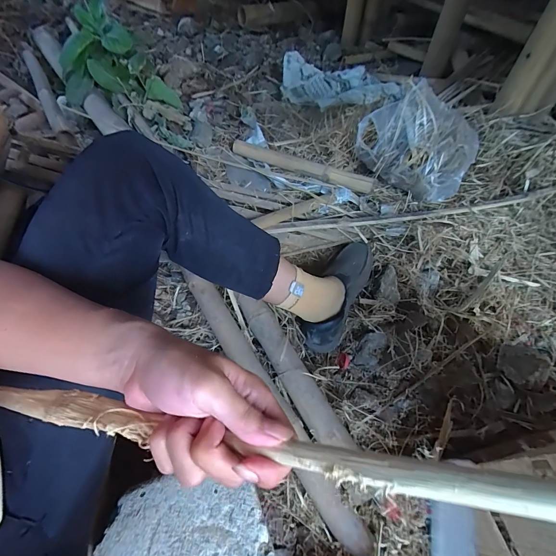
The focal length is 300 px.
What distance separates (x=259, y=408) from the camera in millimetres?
196

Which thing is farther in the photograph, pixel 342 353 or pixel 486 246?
pixel 486 246

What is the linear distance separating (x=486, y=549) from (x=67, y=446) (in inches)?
20.97

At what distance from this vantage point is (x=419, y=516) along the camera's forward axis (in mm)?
436

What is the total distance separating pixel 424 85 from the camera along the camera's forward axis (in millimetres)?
726

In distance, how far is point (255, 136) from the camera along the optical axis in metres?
0.981

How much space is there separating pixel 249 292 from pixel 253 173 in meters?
0.484

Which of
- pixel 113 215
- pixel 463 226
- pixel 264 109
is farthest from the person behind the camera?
pixel 264 109

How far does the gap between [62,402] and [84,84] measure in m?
1.043

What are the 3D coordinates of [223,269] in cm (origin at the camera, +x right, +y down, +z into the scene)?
(-8.7, -1.4, 48.2)

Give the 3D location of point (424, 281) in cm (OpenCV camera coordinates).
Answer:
(34.7, 0.7, 71.3)

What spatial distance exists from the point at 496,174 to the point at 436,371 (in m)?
0.626

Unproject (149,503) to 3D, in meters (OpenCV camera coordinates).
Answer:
(-0.159, 0.279, 0.373)

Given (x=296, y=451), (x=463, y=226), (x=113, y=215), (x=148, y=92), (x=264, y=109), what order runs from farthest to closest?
(x=264, y=109)
(x=148, y=92)
(x=463, y=226)
(x=113, y=215)
(x=296, y=451)

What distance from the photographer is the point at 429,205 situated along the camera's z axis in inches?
32.02

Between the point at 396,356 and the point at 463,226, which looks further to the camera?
the point at 463,226

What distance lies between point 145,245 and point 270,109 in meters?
1.020

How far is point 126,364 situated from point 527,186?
102.0 centimetres

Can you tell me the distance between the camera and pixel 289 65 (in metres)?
1.214

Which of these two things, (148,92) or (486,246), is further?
(148,92)

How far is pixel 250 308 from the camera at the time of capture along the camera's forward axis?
1.953ft

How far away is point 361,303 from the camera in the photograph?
0.678m

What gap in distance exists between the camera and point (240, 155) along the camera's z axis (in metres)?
0.955
